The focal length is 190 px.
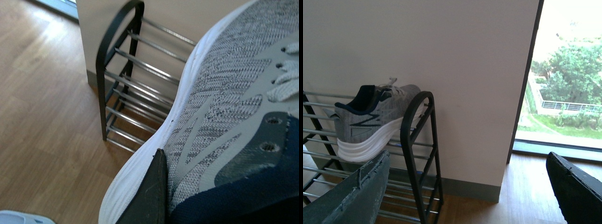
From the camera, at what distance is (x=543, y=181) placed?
3.153 feet

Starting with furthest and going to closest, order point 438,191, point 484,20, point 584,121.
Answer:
point 584,121
point 438,191
point 484,20

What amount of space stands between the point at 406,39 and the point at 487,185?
2.126ft

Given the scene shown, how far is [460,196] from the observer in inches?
34.76

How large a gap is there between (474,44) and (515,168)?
79.2cm

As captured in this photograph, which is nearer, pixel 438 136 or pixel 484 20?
pixel 484 20

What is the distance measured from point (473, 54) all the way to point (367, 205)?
0.485 meters

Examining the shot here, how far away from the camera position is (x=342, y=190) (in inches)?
2.69

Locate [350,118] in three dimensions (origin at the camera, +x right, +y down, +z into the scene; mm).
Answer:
(-179, 12, 329)

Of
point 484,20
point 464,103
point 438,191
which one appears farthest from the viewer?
point 438,191

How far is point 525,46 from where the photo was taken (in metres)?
0.479

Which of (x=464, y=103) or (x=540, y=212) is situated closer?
(x=464, y=103)

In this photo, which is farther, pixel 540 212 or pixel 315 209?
pixel 540 212

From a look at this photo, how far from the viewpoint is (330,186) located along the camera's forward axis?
0.908m

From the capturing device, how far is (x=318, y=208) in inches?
2.38

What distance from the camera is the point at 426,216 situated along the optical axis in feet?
1.767

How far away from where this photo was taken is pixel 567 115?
1.063 meters

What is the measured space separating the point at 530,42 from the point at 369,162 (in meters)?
0.492

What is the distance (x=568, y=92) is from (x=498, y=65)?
66.5 centimetres

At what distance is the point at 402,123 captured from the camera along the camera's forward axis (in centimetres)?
34.5

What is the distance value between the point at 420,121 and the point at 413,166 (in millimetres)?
122

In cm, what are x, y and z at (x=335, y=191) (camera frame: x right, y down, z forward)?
(-4.2, 2.9, 6.7)

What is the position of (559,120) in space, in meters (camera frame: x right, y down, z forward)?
(0.624, 0.047, 1.087)
